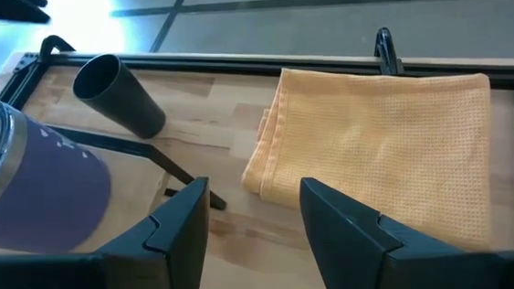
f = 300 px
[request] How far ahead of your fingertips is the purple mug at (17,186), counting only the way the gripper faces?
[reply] about 7.8 cm
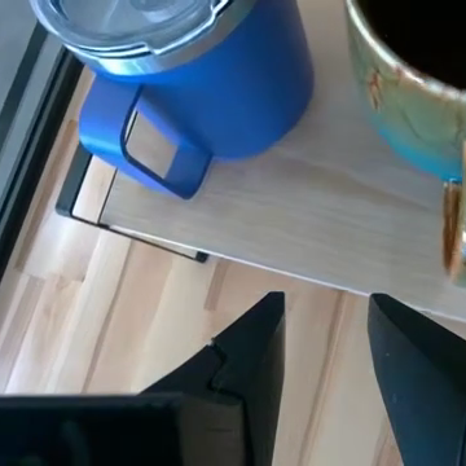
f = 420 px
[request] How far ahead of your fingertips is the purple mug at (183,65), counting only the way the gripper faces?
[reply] about 7.6 cm
